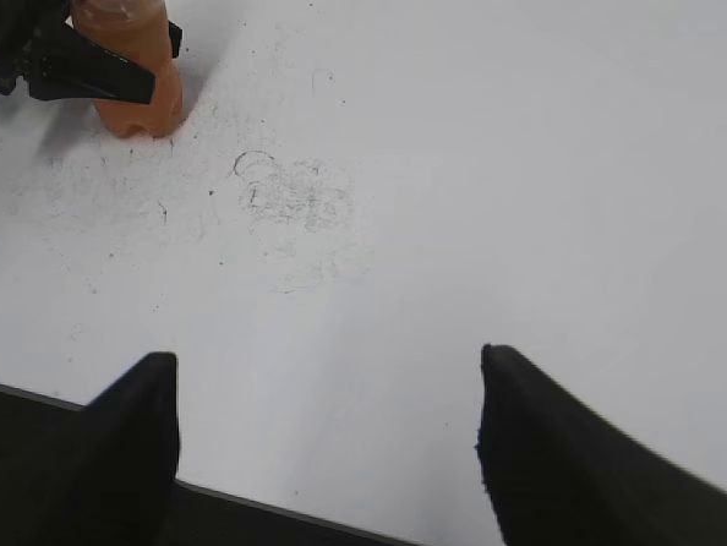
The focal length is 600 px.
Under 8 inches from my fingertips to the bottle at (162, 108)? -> no
